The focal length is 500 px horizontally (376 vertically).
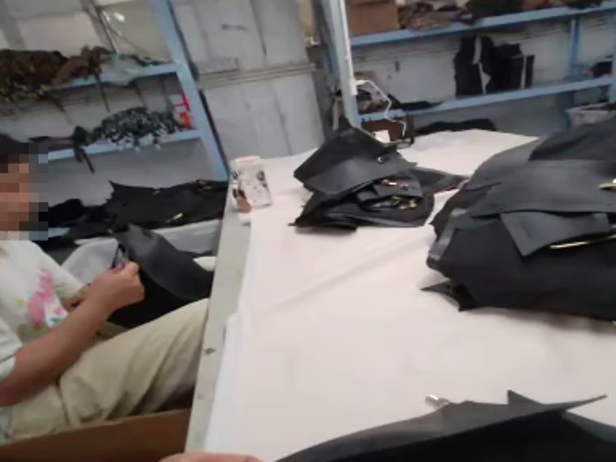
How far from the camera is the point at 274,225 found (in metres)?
1.203

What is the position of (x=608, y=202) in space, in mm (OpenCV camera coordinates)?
(367, -44, 608)

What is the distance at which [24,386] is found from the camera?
80.8 centimetres

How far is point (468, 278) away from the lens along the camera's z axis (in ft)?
2.105

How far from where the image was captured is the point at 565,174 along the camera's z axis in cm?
70.1

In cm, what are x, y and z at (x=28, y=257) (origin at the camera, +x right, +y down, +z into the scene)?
(-58.5, 7.9, 106.7)

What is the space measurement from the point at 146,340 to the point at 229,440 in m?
0.463

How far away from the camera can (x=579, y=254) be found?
0.573m

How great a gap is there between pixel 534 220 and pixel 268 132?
3276mm

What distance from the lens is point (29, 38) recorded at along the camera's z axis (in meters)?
3.937

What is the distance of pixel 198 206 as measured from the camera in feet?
7.174

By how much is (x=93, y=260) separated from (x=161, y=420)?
131.5 centimetres

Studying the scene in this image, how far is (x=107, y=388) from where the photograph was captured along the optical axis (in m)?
0.843

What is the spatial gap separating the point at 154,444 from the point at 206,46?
3.507 m

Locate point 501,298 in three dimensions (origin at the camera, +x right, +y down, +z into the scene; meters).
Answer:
(0.245, 0.115, 0.611)

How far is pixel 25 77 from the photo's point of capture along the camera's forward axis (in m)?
3.561
